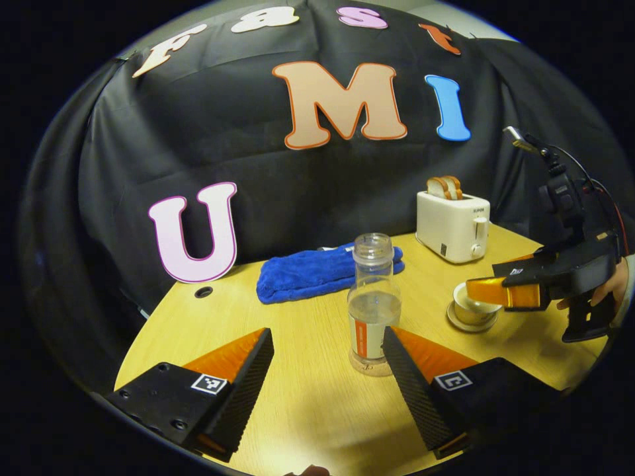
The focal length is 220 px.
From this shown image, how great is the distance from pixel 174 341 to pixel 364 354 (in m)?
0.34

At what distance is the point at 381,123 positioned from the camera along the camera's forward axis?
482 mm

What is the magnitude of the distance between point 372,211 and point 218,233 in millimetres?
435

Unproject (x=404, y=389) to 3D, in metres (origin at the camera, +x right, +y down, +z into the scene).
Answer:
(0.046, 0.094, 0.079)

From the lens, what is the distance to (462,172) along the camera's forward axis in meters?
0.57

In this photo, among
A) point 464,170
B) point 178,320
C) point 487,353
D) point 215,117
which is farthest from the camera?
point 464,170

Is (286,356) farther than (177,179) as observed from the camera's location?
No

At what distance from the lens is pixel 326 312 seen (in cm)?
36.0

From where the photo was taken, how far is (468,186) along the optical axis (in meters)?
0.60

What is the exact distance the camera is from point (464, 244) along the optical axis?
0.39 m

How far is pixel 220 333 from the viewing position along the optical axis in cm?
31.9

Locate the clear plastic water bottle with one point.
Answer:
[373,301]

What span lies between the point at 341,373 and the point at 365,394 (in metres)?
0.05

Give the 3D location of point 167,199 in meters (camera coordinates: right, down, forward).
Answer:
(-0.431, -0.126, 0.484)

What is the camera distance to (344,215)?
59.3 centimetres

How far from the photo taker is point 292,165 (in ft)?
1.68

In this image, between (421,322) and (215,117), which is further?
(215,117)

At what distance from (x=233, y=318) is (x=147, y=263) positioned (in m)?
0.43
